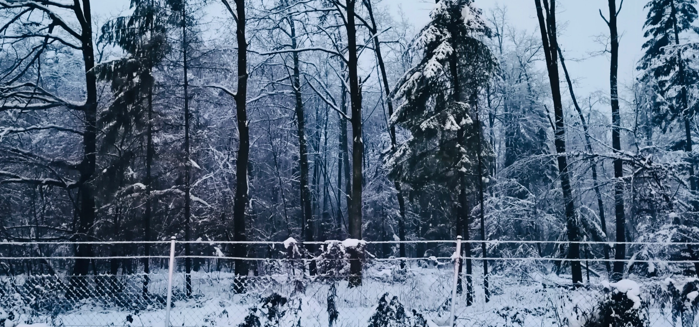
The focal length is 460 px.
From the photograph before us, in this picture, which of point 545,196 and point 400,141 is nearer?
point 545,196

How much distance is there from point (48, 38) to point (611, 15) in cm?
1536

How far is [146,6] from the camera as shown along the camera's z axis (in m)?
14.3

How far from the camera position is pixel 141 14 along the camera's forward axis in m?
14.2

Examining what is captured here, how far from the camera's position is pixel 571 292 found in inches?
214

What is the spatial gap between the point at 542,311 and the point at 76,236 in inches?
486

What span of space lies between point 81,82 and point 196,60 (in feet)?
32.2

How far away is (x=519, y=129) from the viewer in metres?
20.9

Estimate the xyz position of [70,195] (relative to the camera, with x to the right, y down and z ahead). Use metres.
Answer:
(-8.24, 0.95, 13.58)

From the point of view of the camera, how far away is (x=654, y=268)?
7.55 m

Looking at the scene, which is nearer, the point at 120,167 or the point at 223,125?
the point at 120,167

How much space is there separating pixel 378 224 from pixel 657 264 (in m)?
18.2

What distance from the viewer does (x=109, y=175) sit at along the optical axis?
45.2 ft

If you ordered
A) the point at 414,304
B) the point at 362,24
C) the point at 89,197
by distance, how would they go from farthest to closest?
the point at 362,24 > the point at 89,197 > the point at 414,304

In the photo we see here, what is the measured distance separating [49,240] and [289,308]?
465 inches

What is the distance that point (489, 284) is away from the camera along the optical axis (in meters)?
6.59

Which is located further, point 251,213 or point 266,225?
point 266,225

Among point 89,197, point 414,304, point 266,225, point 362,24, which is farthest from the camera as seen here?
point 266,225

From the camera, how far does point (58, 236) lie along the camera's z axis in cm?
1630

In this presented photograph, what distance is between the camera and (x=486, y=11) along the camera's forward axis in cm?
2118

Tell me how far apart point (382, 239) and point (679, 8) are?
54.4 ft

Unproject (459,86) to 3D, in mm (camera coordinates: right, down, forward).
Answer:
(3063, -2149, 12745)

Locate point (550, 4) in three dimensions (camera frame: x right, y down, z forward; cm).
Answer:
(570, -451, 1299)
